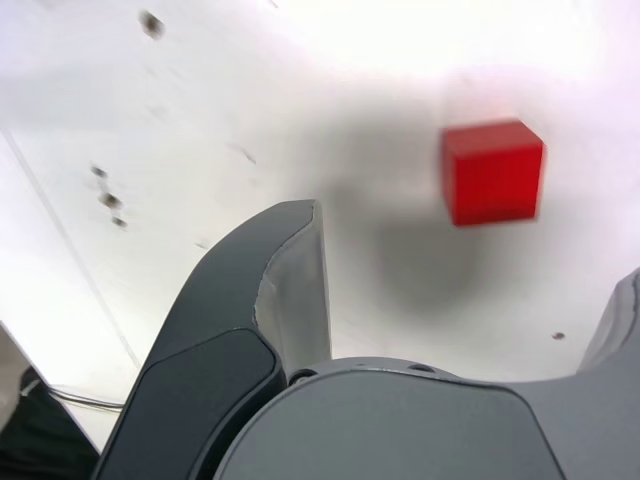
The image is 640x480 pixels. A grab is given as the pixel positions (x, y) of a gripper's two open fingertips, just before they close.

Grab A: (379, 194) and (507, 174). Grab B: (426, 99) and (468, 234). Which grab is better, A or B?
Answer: B

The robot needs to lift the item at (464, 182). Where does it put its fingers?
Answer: [[410, 178], [558, 152]]

